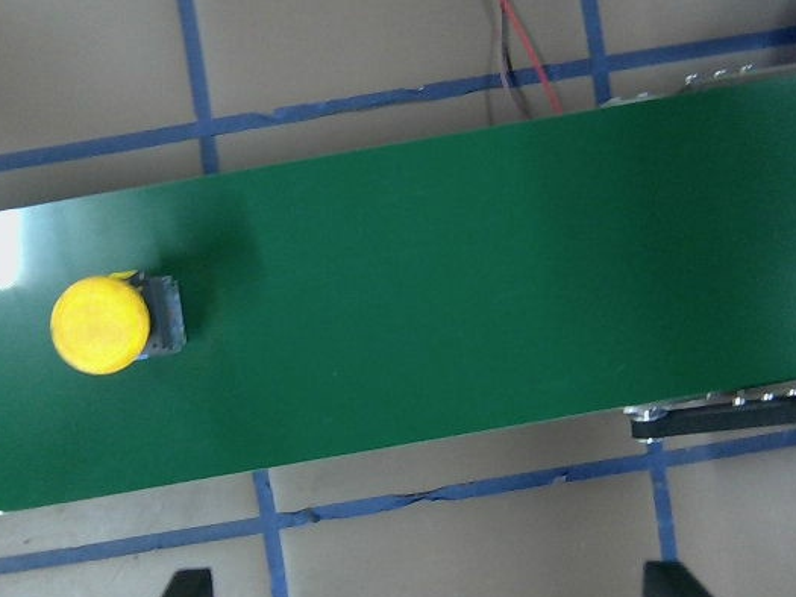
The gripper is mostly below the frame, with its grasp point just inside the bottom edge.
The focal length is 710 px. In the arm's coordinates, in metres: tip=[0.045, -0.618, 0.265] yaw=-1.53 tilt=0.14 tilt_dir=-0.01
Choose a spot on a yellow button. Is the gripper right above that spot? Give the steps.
Yellow button: at (100, 315)
Where the gripper would land: (390, 436)
Gap right in the picture: about -0.128 m
Gap up in the picture: about 0.069 m
Picture right, in the arm's axes = (cos(yaw), sin(yaw)) = (cos(-1.53), sin(-1.53)) = (0.041, -0.999)
Picture up, in the arm's axes = (-sin(yaw), cos(yaw)) = (0.999, 0.041)
Move = gap right * picture right + gap up * picture up = -0.128 * (0.041, -0.999) + 0.069 * (0.999, 0.041) = (0.064, 0.131) m
Goal = tip + move = (0.045, -0.618) + (0.064, 0.131) = (0.109, -0.487) m
Length of the move = sqrt(0.064^2 + 0.131^2) = 0.146 m
Lined up (within 0.02 m)? 0.146 >= 0.02, so no
